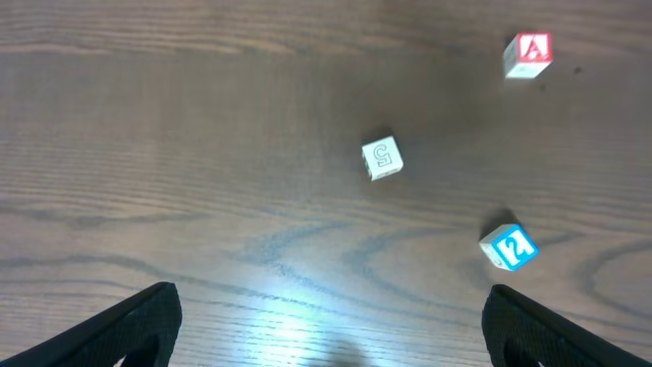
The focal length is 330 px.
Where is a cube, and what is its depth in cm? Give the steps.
Pixel: (528, 51)
Edges: (528, 33), (528, 77)
Size in the image = 77 - 33 = 44 px
Actual size ≈ 4.2 cm
Depth = focal length * actual size / size in the image = 330 * 4.2 / 44 = 31.5 cm
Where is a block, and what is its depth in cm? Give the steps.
Pixel: (381, 156)
Edges: (376, 141), (388, 174)
Size in the image = sqrt((388 - 376)^2 + (174 - 141)^2) = 35 px
Actual size ≈ 3.3 cm
Depth = focal length * actual size / size in the image = 330 * 3.3 / 35 = 31.1 cm
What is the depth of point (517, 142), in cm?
32.3
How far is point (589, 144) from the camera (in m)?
0.32
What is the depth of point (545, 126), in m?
0.32
